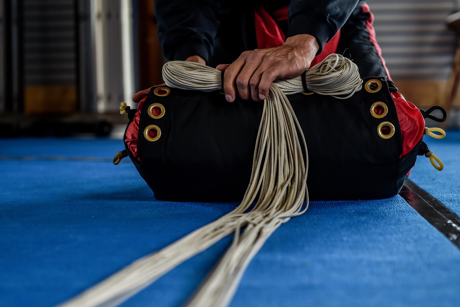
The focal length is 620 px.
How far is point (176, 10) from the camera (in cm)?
147.7
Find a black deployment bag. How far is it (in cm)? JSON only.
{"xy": [231, 137], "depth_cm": 103.8}
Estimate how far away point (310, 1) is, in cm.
115.8
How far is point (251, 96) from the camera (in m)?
1.039
